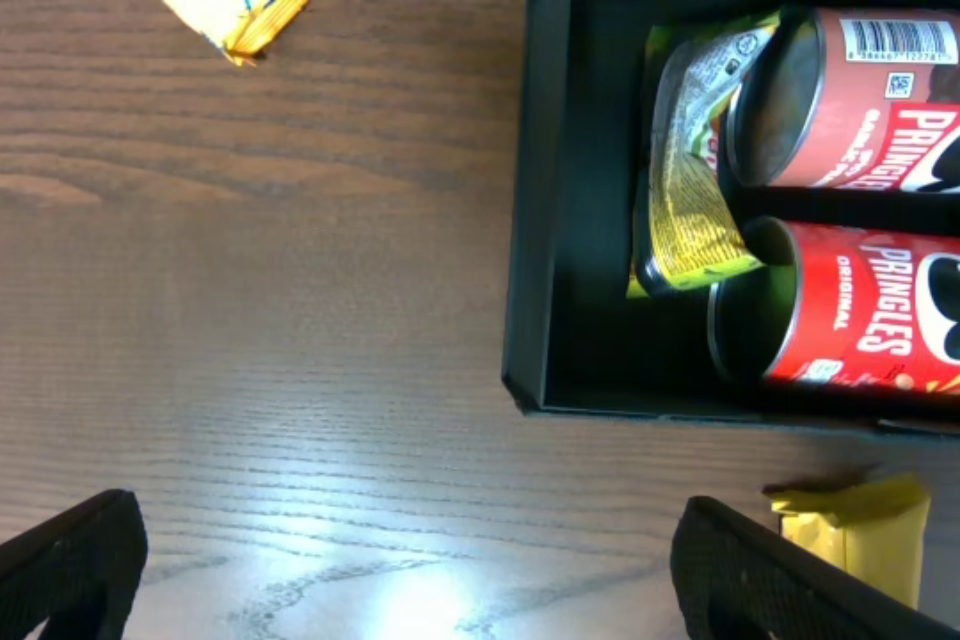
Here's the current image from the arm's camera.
> Suppose the yellow packet at x=856, y=525 gets nudged to the left in the picture; would it end up more centred?
(A) no
(B) yes
B
> Does the left side of the frame lie nearer to the yellow packet at x=856, y=525 than the right side does?
(A) yes
(B) no
B
